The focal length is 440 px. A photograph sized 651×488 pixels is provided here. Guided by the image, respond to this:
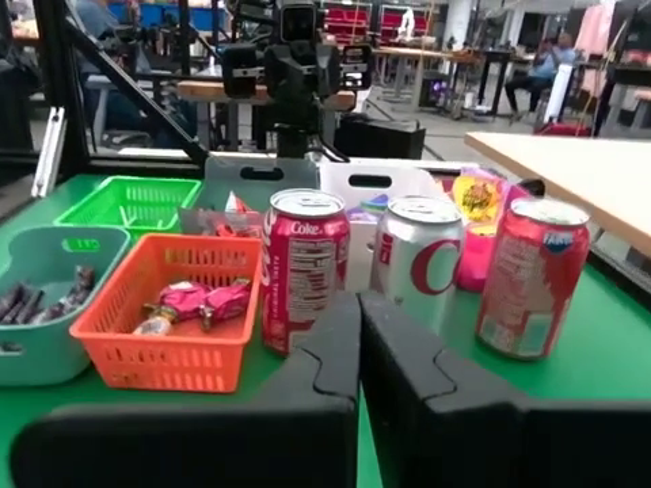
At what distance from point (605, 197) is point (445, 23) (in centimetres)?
434.0

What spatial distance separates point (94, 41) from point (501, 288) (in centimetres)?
69.0

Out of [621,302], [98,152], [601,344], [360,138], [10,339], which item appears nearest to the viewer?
[10,339]

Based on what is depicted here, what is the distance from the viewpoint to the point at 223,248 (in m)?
0.407

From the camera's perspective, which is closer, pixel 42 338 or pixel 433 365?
pixel 433 365

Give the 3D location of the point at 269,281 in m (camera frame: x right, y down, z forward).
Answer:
(-0.042, 0.028, 0.325)

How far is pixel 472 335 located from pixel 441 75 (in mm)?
4567

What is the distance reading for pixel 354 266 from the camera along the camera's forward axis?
427 millimetres

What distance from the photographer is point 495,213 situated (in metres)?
0.577

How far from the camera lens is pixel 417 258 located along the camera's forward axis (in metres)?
0.309

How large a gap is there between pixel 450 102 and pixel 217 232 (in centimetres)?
459.5

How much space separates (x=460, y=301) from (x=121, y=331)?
317 mm

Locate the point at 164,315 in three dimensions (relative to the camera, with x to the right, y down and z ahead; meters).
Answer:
(-0.130, 0.057, 0.350)

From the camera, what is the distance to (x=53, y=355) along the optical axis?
287 millimetres

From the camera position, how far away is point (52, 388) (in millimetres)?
298

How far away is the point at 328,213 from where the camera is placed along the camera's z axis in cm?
30.0

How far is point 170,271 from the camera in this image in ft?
1.353

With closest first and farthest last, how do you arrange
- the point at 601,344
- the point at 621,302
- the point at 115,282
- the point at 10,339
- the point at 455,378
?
the point at 455,378 → the point at 10,339 → the point at 115,282 → the point at 601,344 → the point at 621,302

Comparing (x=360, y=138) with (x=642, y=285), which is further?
(x=360, y=138)

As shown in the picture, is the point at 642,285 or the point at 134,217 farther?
the point at 134,217

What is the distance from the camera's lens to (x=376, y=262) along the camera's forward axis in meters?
0.335

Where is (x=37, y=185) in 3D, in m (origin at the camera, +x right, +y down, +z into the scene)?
(-0.428, -0.088, 0.634)

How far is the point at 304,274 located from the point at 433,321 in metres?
0.107
